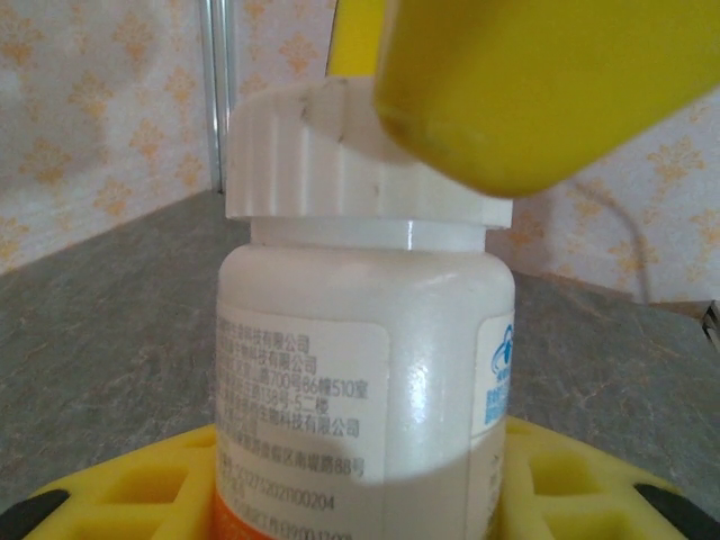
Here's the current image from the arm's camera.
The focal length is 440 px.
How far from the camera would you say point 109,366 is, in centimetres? The range from the camera to point 109,366 is 36 centimetres.
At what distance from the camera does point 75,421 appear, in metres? Point 75,421 lies at roughly 0.31 metres from the camera.
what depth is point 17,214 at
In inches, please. Point 17,214 is at a depth of 18 inches.
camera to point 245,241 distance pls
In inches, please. From where the picture was taken, point 245,241 is about 23 inches away.
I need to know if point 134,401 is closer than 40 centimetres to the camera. yes
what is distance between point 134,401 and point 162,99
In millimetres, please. Going straight from point 134,401 to point 162,99 covers 445 millimetres.
